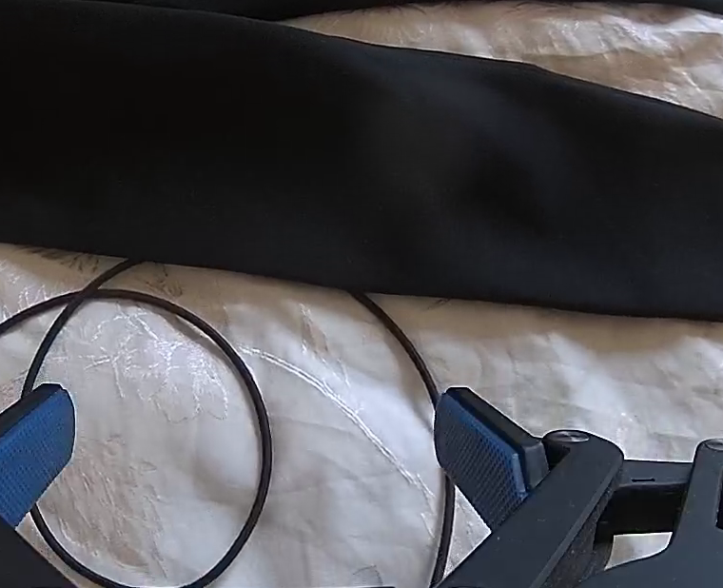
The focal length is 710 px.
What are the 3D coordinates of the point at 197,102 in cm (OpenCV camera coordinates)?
(-8.4, -9.9, 35.1)

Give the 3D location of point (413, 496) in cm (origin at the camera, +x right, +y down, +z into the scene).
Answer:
(2.5, 9.0, 31.0)

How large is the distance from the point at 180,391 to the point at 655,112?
293 millimetres

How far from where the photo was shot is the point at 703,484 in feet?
0.268

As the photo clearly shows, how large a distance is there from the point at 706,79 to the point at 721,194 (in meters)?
0.077

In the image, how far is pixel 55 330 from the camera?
0.317 metres

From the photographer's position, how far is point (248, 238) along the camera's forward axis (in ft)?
1.127

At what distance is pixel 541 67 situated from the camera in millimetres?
376

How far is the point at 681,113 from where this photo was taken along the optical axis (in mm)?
369

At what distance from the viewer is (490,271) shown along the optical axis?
1.140 feet

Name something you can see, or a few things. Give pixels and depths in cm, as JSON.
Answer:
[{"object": "pants", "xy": [226, 135], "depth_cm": 35.1}]

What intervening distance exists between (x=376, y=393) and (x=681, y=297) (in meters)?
0.166

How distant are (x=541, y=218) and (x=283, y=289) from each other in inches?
5.32

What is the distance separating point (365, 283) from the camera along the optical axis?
34.4 cm

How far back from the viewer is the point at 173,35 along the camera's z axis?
0.353 metres

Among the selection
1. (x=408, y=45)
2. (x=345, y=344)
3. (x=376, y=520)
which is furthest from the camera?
(x=408, y=45)

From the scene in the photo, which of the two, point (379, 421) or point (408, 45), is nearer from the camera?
point (379, 421)

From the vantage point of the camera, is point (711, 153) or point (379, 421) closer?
point (379, 421)
